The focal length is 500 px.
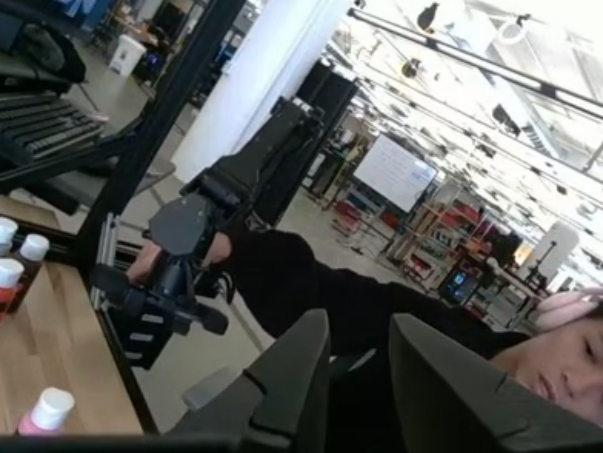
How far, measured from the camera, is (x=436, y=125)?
14.250 feet

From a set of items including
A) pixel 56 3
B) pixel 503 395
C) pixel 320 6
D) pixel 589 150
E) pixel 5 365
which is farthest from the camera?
pixel 589 150

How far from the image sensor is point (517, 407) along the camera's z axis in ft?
0.21

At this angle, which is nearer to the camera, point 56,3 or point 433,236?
point 56,3

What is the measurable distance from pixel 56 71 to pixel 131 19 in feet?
8.05

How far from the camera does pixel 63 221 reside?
0.75 m

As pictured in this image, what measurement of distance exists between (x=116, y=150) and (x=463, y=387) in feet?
2.18

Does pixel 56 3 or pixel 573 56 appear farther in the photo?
pixel 573 56

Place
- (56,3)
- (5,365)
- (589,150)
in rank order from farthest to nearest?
(589,150)
(56,3)
(5,365)

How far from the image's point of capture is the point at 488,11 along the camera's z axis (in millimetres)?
3775

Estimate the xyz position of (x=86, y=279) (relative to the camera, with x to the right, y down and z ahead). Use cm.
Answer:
(-27.6, 6.9, 64.6)

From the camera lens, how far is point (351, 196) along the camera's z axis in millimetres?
4146

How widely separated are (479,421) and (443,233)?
13.640ft

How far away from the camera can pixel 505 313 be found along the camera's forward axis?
3.89 m

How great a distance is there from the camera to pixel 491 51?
3832 millimetres

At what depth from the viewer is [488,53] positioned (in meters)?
3.84

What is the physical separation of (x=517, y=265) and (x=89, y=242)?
3852 mm

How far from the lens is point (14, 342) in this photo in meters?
0.48

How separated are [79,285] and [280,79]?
286.3cm

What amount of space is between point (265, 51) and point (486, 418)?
341.9cm

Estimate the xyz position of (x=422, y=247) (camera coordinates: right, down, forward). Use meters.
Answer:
(0.991, 0.172, 4.059)

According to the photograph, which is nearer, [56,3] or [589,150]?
[56,3]

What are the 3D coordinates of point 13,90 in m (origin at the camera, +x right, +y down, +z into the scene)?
(-0.607, -0.286, 1.069)
